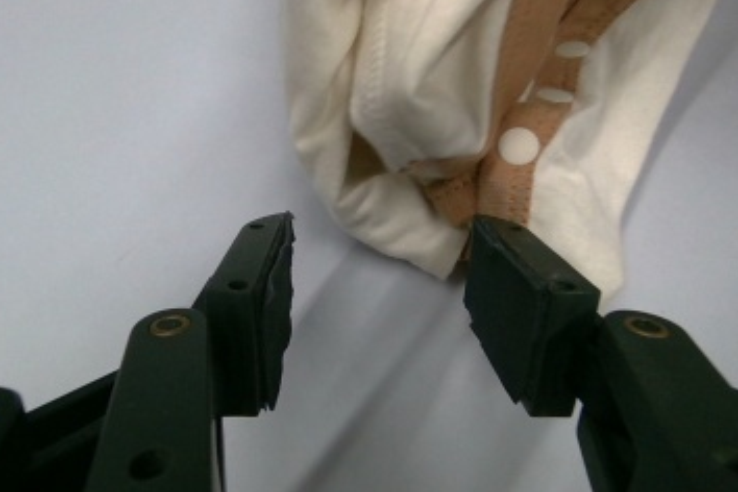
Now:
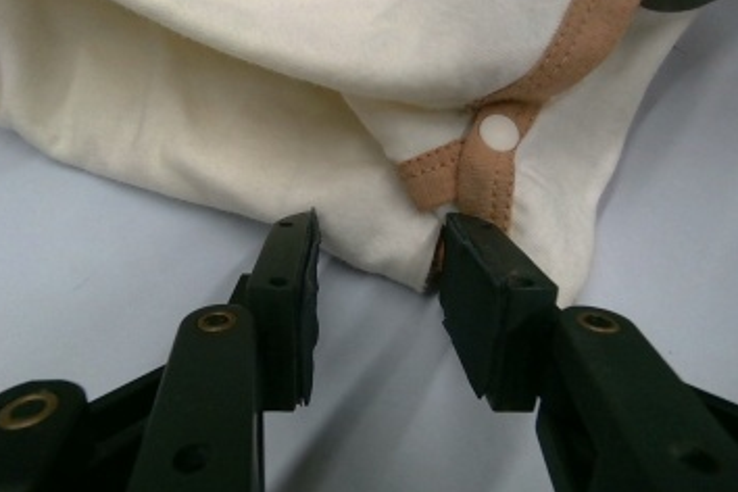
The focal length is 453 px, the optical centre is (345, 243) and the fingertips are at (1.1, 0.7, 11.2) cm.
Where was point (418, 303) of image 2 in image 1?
[442, 292]
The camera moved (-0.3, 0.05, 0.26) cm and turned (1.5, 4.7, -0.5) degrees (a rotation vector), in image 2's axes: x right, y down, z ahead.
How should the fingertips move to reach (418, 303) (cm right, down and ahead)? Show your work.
Same point in image 1: (442, 292)
Lens distortion: small, but the shift is too small to rely on once the turn is undone
Depth ≈ 11.0 cm
Right of the camera = (x - centre x) * depth / focal length = (418 - 345) * 11.0 / 453 = 1.8 cm
Down from the camera = (y - centre y) * depth / focal length = (303 - 243) * 11.0 / 453 = 1.5 cm
From the fingertips = (right, down, depth) - fingertips = (1.8, 1.5, 11.0) - (1.1, 0.7, 11.2) = (0.7, 0.8, -0.2) cm
Between the fingers? yes
